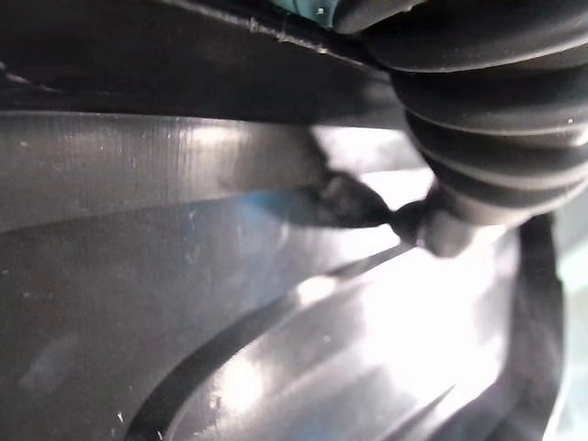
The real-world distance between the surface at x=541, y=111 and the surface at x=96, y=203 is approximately 13.3 cm.
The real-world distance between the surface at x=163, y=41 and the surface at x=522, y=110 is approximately 9.6 cm.
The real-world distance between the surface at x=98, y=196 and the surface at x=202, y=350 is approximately 7.1 cm.
